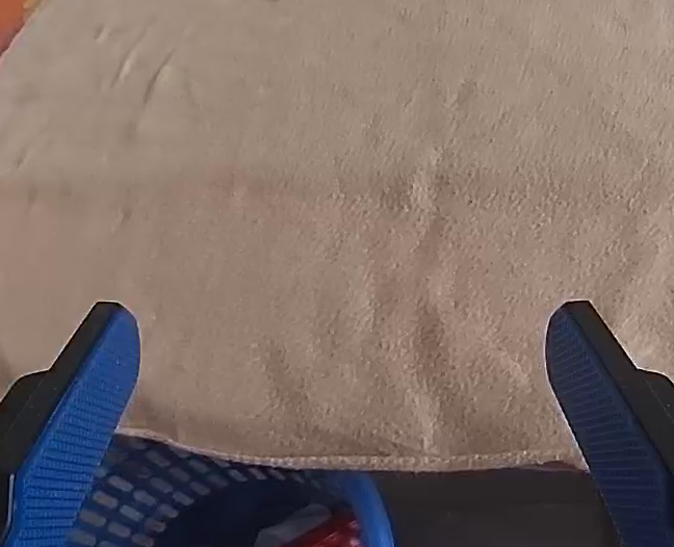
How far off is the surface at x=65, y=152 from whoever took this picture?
13.9 in
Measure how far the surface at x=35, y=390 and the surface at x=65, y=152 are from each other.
11.8 in
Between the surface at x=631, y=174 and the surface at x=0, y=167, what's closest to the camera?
the surface at x=631, y=174
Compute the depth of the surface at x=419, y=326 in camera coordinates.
9.8 in
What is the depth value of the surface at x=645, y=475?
3.1 in
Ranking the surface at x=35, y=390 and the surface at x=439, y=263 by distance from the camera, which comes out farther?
the surface at x=439, y=263
